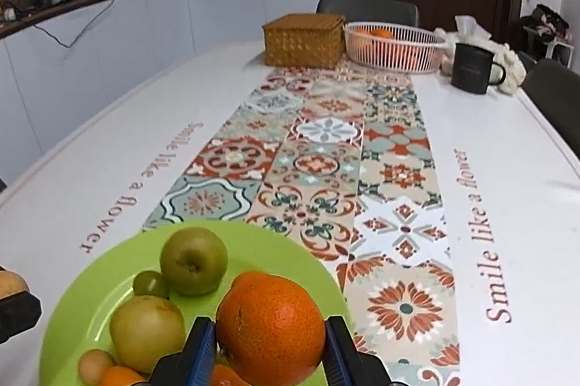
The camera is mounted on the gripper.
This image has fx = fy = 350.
* **3D dist the white basket near (415, 49) to the green apple near (193, 255) (cm):** 67.6
* **more distant of the wicker box / the black mug:** wicker box
* **farther of the white basket and the green apple near (193, 255):** white basket
* **the green apple near (193, 255) grasp width (cm):** 4.7
